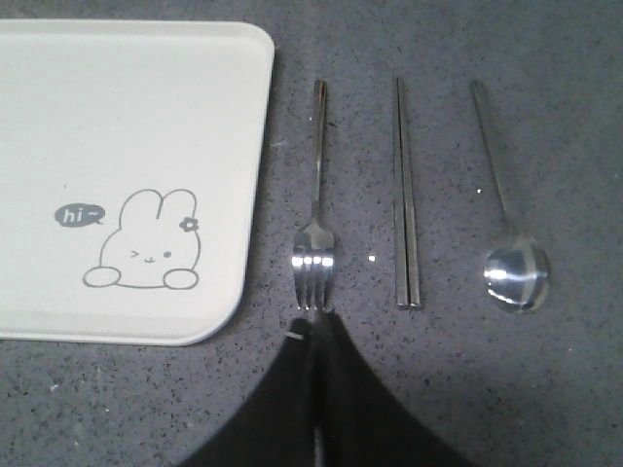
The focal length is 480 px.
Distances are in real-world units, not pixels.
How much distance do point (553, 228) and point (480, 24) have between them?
0.648 ft

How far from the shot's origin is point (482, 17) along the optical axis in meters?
0.406

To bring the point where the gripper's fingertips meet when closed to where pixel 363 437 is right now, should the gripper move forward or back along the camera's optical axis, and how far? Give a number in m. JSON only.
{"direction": "back", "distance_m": 0.049}

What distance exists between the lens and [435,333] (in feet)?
0.872

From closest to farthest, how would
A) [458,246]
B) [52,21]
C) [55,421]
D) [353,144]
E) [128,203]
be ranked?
[55,421]
[458,246]
[128,203]
[353,144]
[52,21]

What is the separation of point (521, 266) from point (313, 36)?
24.6 centimetres

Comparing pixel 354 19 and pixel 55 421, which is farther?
pixel 354 19

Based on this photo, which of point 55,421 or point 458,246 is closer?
point 55,421

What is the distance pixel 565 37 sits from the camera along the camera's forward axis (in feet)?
1.279

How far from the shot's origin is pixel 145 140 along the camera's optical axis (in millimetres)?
342

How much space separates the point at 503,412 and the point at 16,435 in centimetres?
24.7

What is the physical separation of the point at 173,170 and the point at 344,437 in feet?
0.934

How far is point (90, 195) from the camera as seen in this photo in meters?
0.318

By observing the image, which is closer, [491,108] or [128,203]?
[128,203]

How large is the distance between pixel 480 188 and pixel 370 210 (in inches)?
2.93

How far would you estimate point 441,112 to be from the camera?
35.1cm

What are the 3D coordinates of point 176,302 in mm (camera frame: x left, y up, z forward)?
(76, -46, 277)

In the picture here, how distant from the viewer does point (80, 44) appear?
39.7 centimetres

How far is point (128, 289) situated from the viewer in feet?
0.926

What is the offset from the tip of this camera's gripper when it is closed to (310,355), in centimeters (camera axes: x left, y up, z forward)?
(0.3, 0.6, -2.3)

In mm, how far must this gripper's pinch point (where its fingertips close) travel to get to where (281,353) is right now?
24

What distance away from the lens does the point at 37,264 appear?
0.292m

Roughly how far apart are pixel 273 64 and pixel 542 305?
0.254 m

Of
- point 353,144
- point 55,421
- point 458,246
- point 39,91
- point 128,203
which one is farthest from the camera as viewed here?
point 39,91

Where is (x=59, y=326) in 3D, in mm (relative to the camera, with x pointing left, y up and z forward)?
(139, -58, 271)

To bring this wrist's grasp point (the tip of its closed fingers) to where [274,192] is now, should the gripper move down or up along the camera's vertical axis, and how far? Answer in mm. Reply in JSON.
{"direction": "up", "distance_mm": 52}

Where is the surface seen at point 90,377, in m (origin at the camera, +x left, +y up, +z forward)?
(0.117, -0.083, 0.258)
